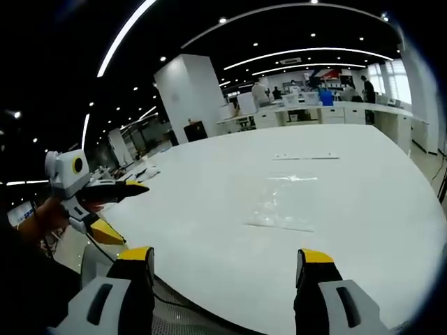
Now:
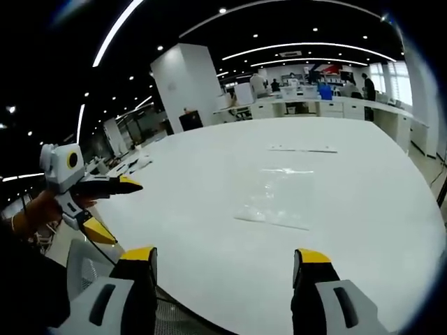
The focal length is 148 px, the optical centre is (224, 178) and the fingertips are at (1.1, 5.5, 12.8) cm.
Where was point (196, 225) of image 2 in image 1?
[205, 231]
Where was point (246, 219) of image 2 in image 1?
[254, 224]
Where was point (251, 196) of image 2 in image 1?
[258, 203]
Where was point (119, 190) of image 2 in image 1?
[126, 193]
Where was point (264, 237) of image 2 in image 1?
[272, 240]
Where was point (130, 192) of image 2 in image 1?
[137, 194]
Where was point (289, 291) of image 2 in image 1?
[292, 291]
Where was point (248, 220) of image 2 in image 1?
[257, 226]
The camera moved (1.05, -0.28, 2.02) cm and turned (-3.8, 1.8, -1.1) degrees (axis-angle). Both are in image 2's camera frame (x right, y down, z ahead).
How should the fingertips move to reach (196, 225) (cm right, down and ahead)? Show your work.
Same point in image 1: (205, 231)
Lens distortion: small
Without the rotation = (205, 231) rotated by (3.8, -1.8, 1.1) degrees = (200, 220)
Shift in y = 220 − 225 = -5 px, too small to triangulate
Depth ≈ 34.6 cm
Right of the camera ≈ -6.7 cm
Down from the camera ≈ 11.4 cm
From the fingertips = (right, down, depth) − fingertips = (-6.7, 11.4, 34.6) − (1.1, 5.5, 12.8) = (-7.8, 5.9, 21.8) cm
Would the fingertips close on that exact spot? no
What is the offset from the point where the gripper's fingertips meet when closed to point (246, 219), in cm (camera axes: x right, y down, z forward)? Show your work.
Same point in image 1: (254, 224)
Lens distortion: small
Without the rotation = (254, 224) rotated by (3.8, -1.8, 1.1) degrees = (248, 214)
Shift in y = 214 − 219 = -5 px, too small to triangulate
Depth ≈ 32.3 cm
Right of the camera ≈ 5.0 cm
Down from the camera ≈ 9.2 cm
From the fingertips = (right, down, depth) − fingertips = (5.0, 9.2, 32.3) − (1.1, 5.5, 12.8) = (3.9, 3.7, 19.5) cm
Would the fingertips close on that exact spot? no
